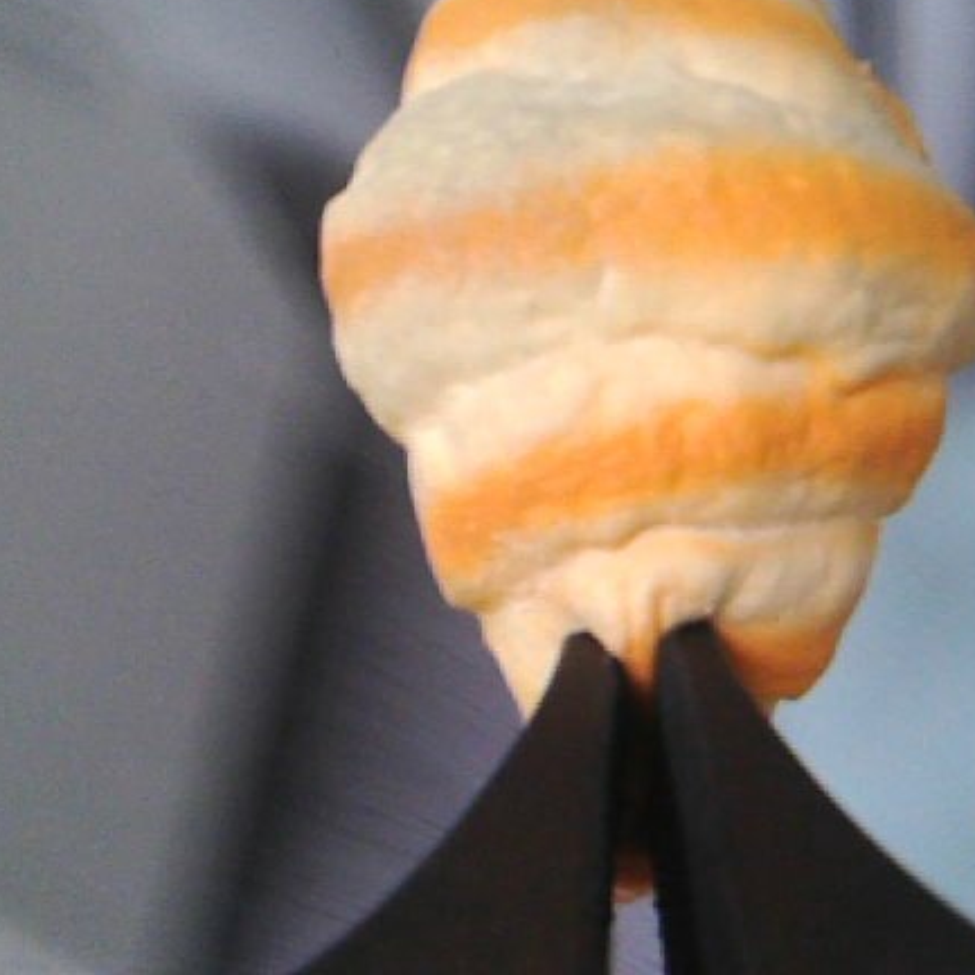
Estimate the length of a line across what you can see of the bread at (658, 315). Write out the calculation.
Physical size ≈ 6.7 cm
Edge pixels: (356, 167), (932, 449)
Size in the image = √((932 − 356)² + (449 − 167)²) = 641 px
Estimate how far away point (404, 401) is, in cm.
11.0
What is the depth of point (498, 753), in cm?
31.1
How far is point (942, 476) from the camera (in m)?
0.339
